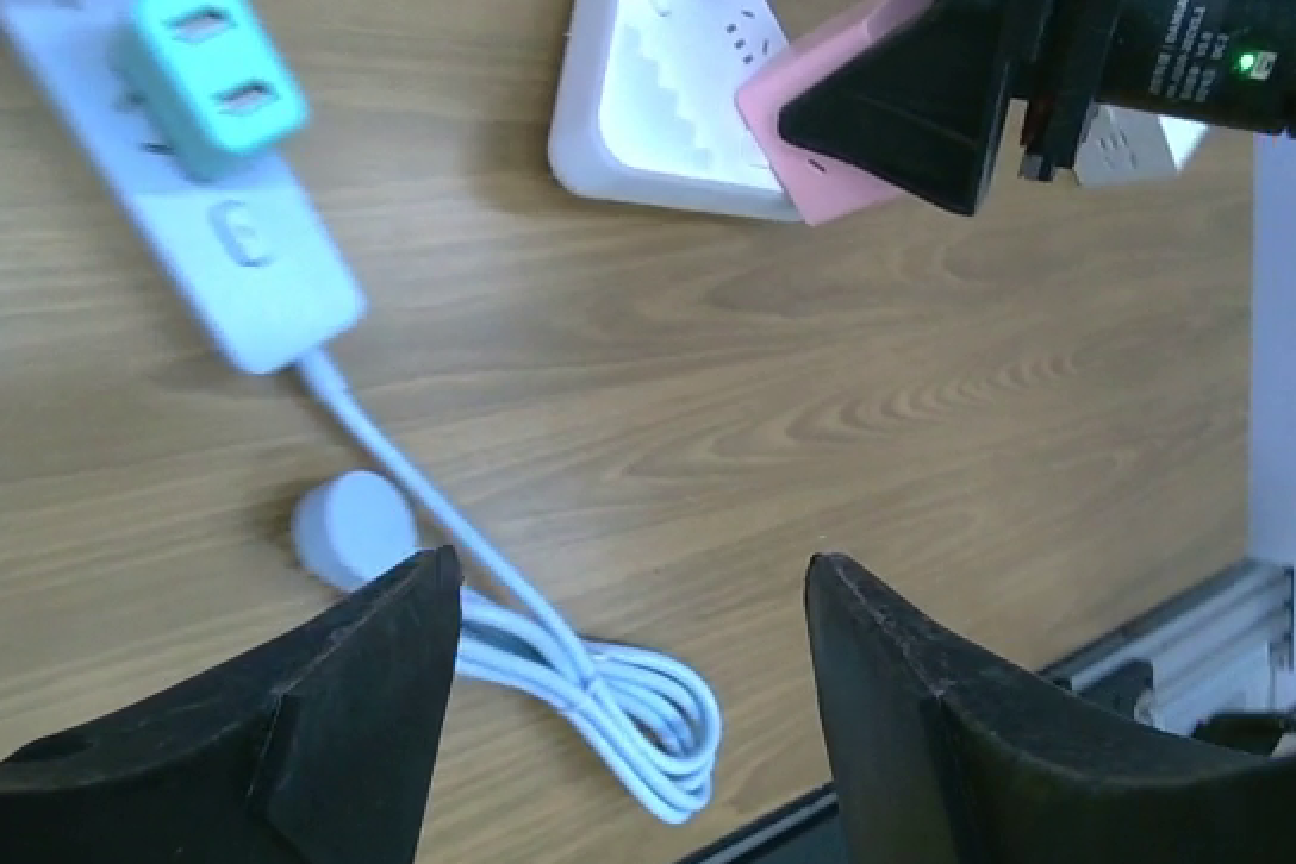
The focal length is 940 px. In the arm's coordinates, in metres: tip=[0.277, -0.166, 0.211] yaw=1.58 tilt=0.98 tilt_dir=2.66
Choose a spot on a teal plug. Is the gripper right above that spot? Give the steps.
Teal plug: pixel (213, 70)
Going straight down, the gripper lands at: (337, 492)
Offset right in the picture ≈ -0.040 m
Offset up in the picture ≈ 0.105 m
Picture right, in the arm's axes = (cos(yaw), sin(yaw)) = (cos(1.58), sin(1.58)) = (-0.009, 1.000)
Picture up, in the arm's axes = (-sin(yaw), cos(yaw)) = (-1.000, -0.009)
Move = offset right × picture right + offset up × picture up = -0.040 × (-0.009, 1.000) + 0.105 × (-1.000, -0.009) = (-0.105, -0.041) m
Goal = tip + move = (0.277, -0.166) + (-0.105, -0.041) = (0.172, -0.207) m
Distance to move = √((-0.105)² + (-0.041)²) = 0.113 m
Lined up (within 0.02 m)? 0.113 ≥ 0.02, so no
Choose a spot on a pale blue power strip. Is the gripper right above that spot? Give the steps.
Pale blue power strip: pixel (258, 263)
Going straight down, the gripper lands at: (337, 492)
Offset right in the picture ≈ -0.021 m
Offset up in the picture ≈ 0.068 m
Picture right, in the arm's axes = (cos(yaw), sin(yaw)) = (cos(1.58), sin(1.58)) = (-0.009, 1.000)
Picture up, in the arm's axes = (-sin(yaw), cos(yaw)) = (-1.000, -0.009)
Move = offset right × picture right + offset up × picture up = -0.021 × (-0.009, 1.000) + 0.068 × (-1.000, -0.009) = (-0.068, -0.022) m
Goal = tip + move = (0.277, -0.166) + (-0.068, -0.022) = (0.209, -0.188) m
Distance to move = √((-0.068)² + (-0.022)²) = 0.071 m
Lined up (within 0.02 m)? 0.071 ≥ 0.02, so no
